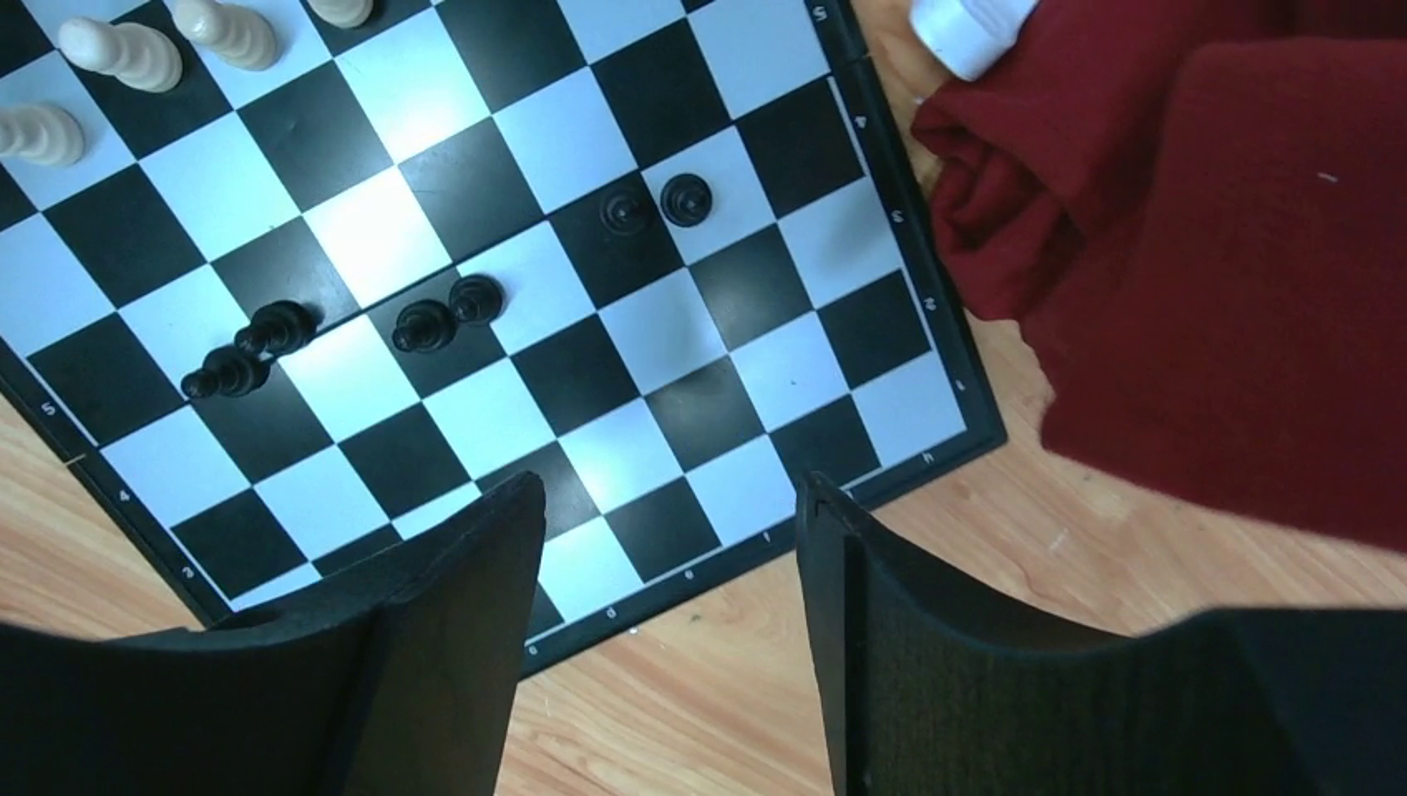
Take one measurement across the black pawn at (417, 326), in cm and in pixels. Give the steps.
Actual size ≈ 1.7 cm
Edges: (397, 326), (455, 326)
Size in the image = 455 − 397 = 58 px
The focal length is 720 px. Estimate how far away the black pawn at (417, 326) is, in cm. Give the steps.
Distance from the camera = focal length × actual size ÷ size in the image = 720 × 1.7 ÷ 58 = 21.1 cm
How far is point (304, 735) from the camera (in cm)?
5.9
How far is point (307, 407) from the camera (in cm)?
22.4
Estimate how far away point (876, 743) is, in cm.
8.2
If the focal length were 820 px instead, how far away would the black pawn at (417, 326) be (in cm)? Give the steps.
Distance from the camera = focal length × actual size ÷ size in the image = 820 × 1.7 ÷ 58 = 24.0 cm
